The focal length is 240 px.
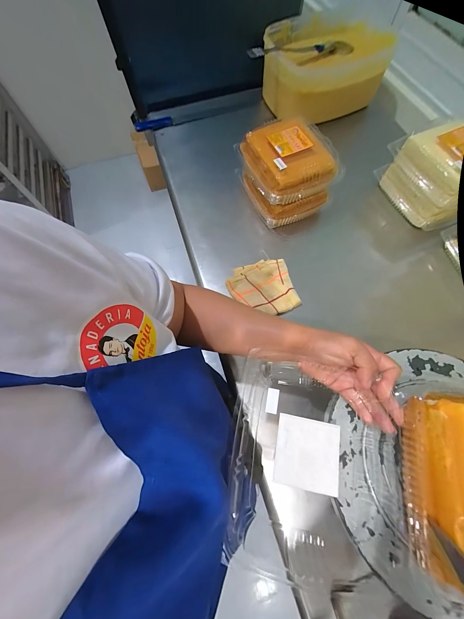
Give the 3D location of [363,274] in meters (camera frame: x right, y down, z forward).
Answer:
(0.292, -0.078, 0.528)

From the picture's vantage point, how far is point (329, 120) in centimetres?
76.0

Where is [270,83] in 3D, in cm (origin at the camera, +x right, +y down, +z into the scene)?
(11.1, -64.7, 68.1)

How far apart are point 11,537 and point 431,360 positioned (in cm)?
45.5

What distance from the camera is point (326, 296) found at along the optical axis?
532 millimetres

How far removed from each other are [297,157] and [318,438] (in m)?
0.508

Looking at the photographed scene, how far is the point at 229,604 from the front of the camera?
1020mm

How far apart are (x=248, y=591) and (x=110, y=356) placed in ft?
4.921

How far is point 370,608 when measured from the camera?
0.326m

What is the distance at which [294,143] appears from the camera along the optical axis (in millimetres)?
479

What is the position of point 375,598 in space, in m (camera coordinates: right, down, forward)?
(0.198, 0.398, 0.328)

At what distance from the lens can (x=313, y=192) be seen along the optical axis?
0.525 m

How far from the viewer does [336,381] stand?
31.3 centimetres

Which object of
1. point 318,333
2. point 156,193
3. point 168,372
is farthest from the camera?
point 156,193

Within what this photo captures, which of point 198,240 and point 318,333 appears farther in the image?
point 198,240

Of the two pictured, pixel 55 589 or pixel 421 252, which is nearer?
pixel 55 589

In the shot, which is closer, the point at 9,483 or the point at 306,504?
the point at 9,483

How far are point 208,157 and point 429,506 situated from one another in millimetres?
823

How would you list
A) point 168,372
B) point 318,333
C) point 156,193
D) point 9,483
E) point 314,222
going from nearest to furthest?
point 9,483, point 168,372, point 318,333, point 314,222, point 156,193

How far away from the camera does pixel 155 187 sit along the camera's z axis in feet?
6.160

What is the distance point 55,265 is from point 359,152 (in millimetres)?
1075

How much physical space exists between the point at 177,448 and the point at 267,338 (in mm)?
193

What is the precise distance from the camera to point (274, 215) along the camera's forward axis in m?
0.547
